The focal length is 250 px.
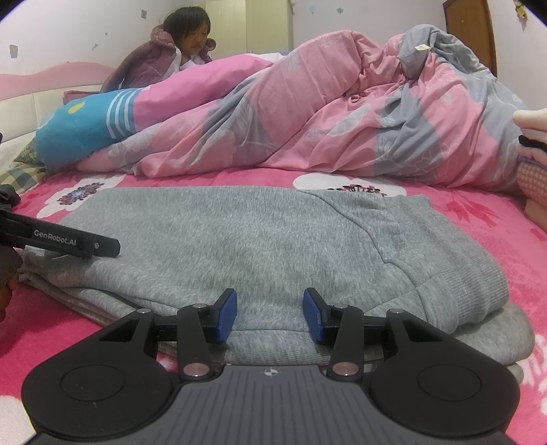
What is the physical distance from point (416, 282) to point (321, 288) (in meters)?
0.06

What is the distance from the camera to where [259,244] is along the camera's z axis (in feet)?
0.70

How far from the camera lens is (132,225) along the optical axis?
271 millimetres

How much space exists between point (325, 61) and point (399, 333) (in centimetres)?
57.0

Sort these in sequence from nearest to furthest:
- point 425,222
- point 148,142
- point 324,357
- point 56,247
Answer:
point 324,357, point 56,247, point 425,222, point 148,142

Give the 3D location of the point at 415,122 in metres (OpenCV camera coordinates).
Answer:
(0.266, -0.208, 0.385)

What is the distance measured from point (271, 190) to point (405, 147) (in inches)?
10.56

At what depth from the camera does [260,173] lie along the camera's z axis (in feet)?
1.58

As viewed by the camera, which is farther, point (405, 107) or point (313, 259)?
point (405, 107)

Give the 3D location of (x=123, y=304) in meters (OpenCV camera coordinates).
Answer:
(-0.099, 0.047, 0.147)

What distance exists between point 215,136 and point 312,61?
10.56 inches

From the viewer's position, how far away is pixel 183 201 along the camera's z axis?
30.1 cm

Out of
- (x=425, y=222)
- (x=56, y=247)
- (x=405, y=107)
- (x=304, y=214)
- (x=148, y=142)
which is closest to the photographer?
(x=56, y=247)

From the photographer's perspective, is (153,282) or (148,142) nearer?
(153,282)

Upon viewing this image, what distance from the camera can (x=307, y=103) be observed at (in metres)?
0.47

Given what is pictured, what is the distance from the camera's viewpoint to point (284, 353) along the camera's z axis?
0.363ft

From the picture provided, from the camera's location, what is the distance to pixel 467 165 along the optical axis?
0.38 meters

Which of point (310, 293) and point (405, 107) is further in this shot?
point (405, 107)

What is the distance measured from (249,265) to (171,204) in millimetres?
163

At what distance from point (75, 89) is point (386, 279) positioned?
154.2 cm

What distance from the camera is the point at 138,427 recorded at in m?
0.04

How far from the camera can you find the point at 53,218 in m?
0.35

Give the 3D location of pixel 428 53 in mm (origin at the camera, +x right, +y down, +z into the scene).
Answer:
(382, -442, 415)
